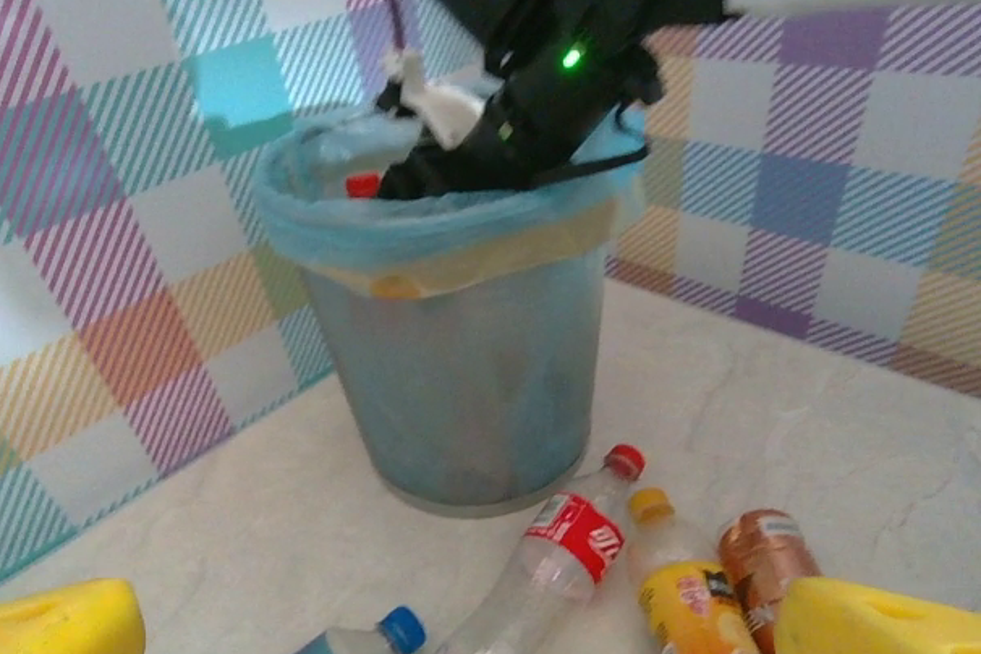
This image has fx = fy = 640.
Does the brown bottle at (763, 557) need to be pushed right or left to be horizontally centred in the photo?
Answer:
Left
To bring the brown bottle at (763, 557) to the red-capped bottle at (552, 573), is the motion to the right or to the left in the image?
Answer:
Left
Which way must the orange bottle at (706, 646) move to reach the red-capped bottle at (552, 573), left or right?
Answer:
Left
